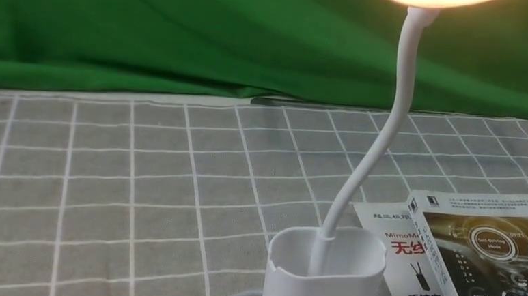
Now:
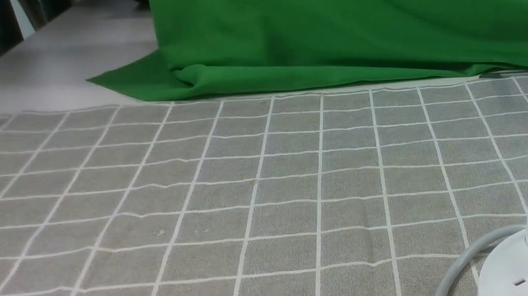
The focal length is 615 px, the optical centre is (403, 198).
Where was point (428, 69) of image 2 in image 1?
[199, 85]
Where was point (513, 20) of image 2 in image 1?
[288, 52]
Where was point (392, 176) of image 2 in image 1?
[142, 216]
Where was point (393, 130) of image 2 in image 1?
[152, 157]
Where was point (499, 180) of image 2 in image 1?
[252, 230]
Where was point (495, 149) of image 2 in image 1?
[254, 192]
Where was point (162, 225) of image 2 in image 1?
out of view
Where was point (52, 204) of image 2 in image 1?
out of view
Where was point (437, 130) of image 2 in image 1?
[198, 163]
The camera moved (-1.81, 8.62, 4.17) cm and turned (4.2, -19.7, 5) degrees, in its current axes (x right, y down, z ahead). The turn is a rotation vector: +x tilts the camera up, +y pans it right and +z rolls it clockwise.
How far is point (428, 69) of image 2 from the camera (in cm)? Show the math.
In image 1: (199, 85)
Lens distortion: small
Corrected for the turn = (199, 85) rotated by (-4.2, 19.7, -5) degrees = (412, 144)
Shift in y = 144 - 69 = 75 px
Pixels from centre = 144 - 198 = -54 px
Depth = (focal length * move down - pixels from centre * move ahead) / shift = (615 * 8.62 - (-54) * 4.17) / 75 = (5301.3 - (-225.18)) / 75 = 5526.48 / 75 = 73.7 cm
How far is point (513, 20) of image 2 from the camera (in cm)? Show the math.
In image 1: (288, 52)
Lens distortion: small
Corrected for the turn = (288, 52) rotated by (-4.2, 19.7, -5) degrees = (491, 101)
Shift in y = 101 - 20 = 81 px
Pixels from centre = 101 - 198 = -97 px
Depth = (focal length * move down - pixels from centre * move ahead) / shift = (615 * 8.62 - (-97) * 4.17) / 81 = (5301.3 - (-404.49)) / 81 = 5705.79 / 81 = 70.4 cm
